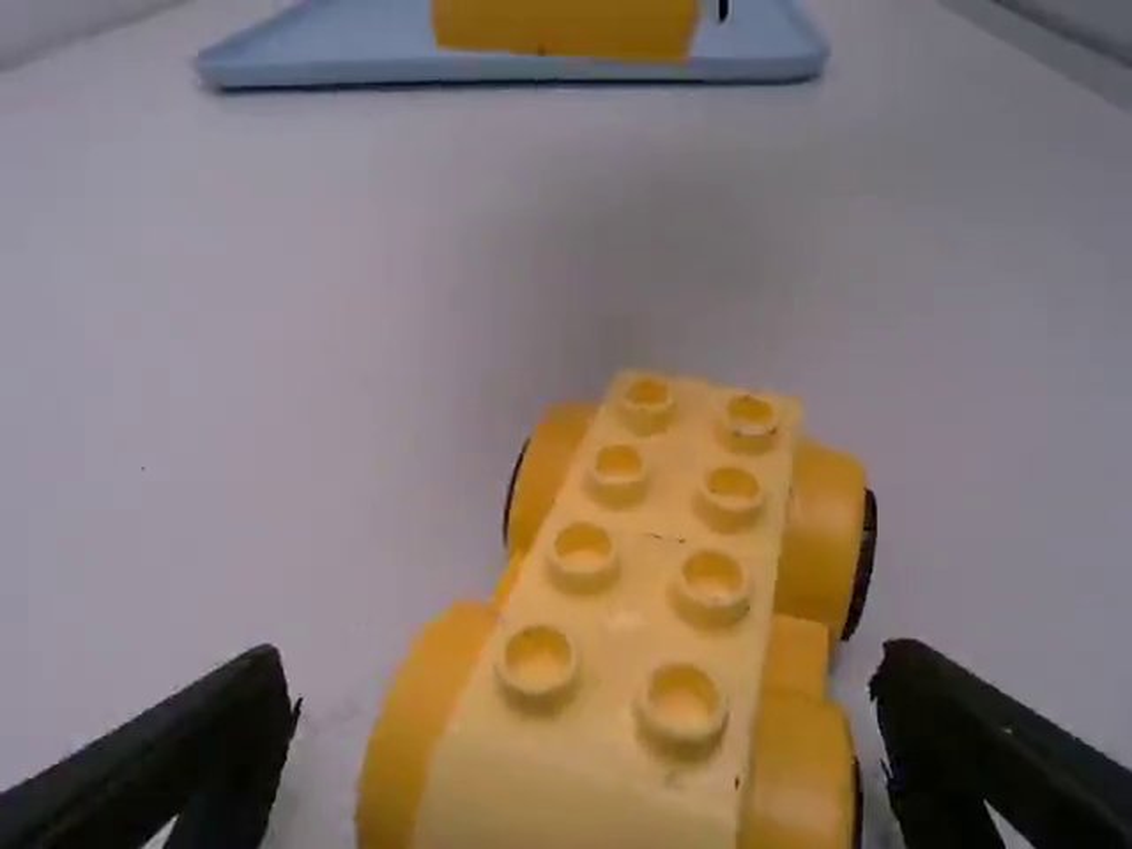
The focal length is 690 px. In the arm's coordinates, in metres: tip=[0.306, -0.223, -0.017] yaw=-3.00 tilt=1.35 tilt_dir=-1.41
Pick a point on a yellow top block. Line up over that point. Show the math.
Yellow top block: pixel (598, 729)
Spot straight below the gripper: (584, 681)
Error right in the picture ≈ 0.003 m
Error up in the picture ≈ -0.015 m
Picture right, in the arm's axes = (cos(yaw), sin(yaw)) = (cos(-3.00), sin(-3.00)) = (-0.990, -0.141)
Picture up, in the arm's axes = (-sin(yaw), cos(yaw)) = (0.141, -0.990)
Move = error right * picture right + error up * picture up = 0.003 * (-0.990, -0.141) + (-0.015) * (0.141, -0.990) = (-0.005, 0.014) m
New position = tip + move = (0.306, -0.223) + (-0.005, 0.014) = (0.301, -0.209) m
Distance to move = sqrt((-0.005)^2 + 0.014^2) = 0.015 m
Lined up before the move (within 0.02 m)? 0.015 < 0.02, so yes
